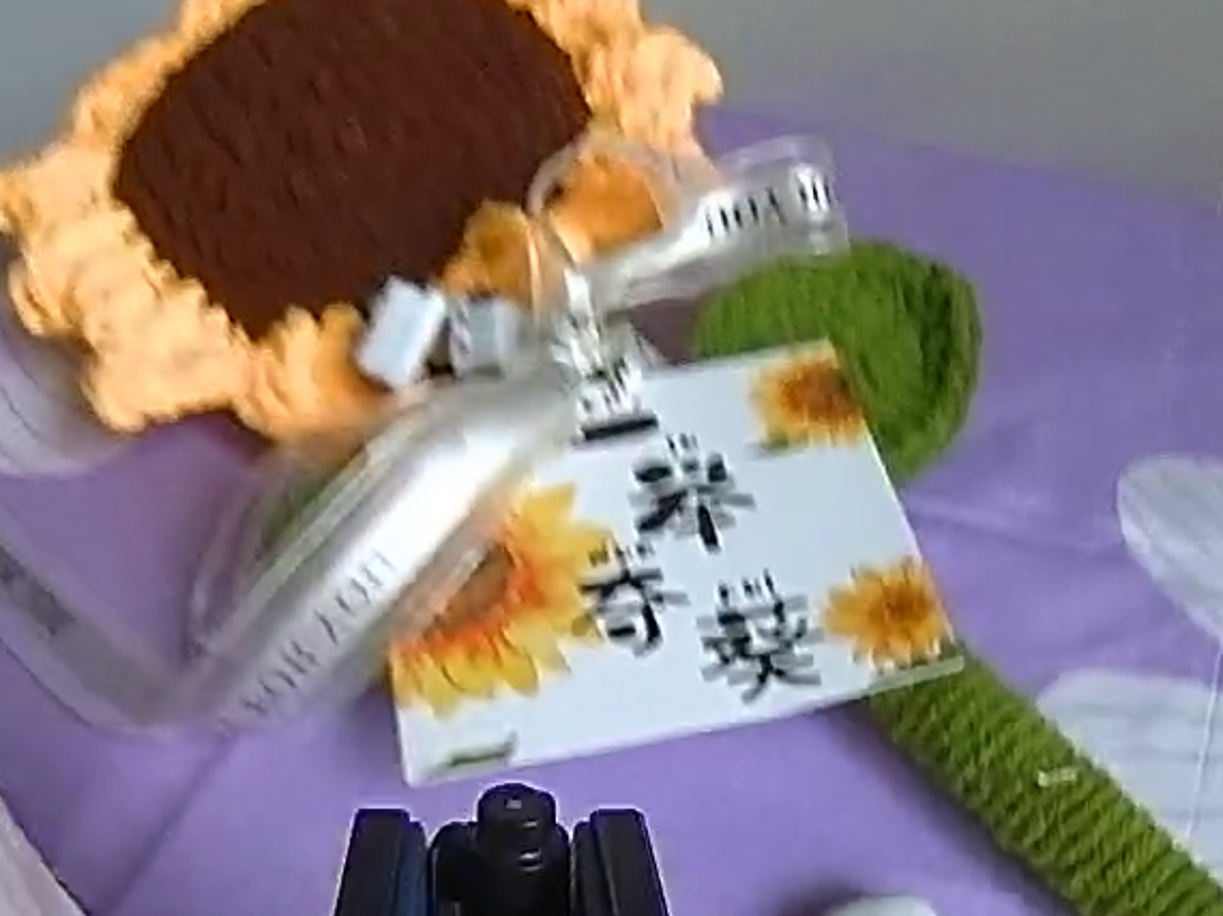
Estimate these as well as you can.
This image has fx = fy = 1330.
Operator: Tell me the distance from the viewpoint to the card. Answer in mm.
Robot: About 262 millimetres.
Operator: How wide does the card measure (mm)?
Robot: About 93 millimetres.
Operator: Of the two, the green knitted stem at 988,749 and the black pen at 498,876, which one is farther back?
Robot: The green knitted stem.
